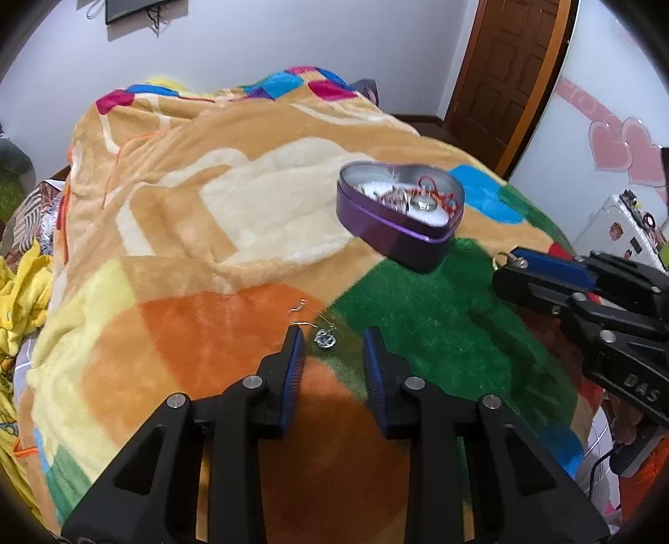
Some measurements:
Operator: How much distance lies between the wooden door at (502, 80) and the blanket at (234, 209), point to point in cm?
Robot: 202 centimeters
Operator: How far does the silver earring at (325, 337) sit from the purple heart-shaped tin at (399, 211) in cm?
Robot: 8 centimeters
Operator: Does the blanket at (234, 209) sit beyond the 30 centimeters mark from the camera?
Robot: no
